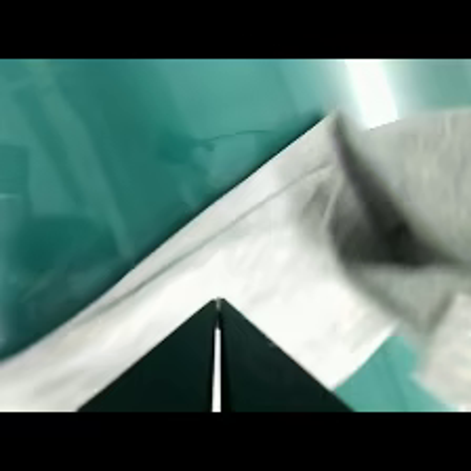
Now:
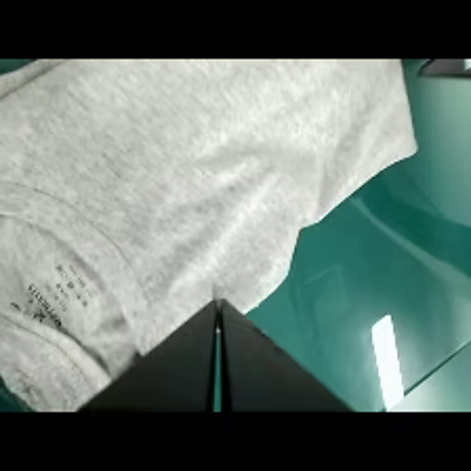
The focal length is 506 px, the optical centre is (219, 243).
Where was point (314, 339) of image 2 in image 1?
out of view
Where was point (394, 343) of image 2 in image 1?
out of view
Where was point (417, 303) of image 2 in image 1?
out of view
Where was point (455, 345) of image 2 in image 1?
out of view
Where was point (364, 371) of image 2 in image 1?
out of view
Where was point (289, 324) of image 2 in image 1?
out of view
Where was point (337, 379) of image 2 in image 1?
out of view
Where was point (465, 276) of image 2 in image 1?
out of view
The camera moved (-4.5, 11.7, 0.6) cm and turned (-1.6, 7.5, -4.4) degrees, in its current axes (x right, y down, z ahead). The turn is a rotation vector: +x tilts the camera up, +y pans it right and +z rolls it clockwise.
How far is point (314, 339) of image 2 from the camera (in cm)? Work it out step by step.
Same point in image 1: out of view, so can't triangulate
Depth by eye ~ 41.5 cm
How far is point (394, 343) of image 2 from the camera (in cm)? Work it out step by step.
Same point in image 1: out of view, so can't triangulate
Depth by eye ~ 46.2 cm
